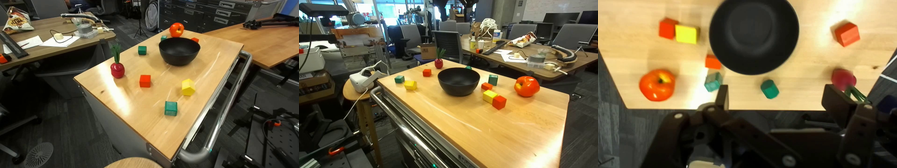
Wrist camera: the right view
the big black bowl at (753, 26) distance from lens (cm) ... 37
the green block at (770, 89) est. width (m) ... 0.04
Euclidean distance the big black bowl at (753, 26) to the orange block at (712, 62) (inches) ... 5
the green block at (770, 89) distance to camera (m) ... 0.44
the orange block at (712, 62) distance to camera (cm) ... 40
